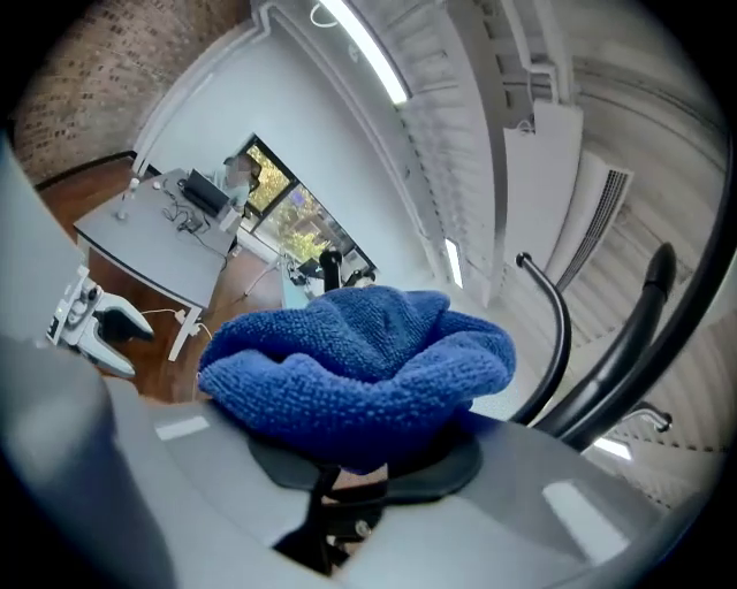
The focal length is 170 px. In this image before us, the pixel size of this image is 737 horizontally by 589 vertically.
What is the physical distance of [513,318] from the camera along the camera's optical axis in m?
2.767

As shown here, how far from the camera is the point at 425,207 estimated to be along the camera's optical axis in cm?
273.9

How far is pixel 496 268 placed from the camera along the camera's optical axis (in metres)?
2.131

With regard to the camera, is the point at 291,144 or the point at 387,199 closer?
the point at 291,144

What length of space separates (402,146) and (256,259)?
2.818 metres

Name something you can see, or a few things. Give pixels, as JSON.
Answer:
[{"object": "hooks", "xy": [628, 369]}, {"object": "cloth", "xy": [356, 361]}]

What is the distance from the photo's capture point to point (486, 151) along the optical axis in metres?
0.942

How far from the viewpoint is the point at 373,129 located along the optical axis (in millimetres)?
1557

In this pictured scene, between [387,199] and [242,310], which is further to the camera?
[387,199]

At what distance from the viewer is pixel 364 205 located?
2847 mm

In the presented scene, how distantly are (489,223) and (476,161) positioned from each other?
0.686 meters

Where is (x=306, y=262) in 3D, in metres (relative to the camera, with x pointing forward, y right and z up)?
(1.751, -0.650, 0.279)

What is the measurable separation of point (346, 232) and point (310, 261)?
1658 millimetres

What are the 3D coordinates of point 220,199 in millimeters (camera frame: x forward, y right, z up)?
(1013, -1150, 698)

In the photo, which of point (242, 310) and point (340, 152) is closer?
point (242, 310)

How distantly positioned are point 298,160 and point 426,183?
207.7 cm

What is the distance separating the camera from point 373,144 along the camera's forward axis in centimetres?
182.8

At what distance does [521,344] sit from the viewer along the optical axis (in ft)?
8.144
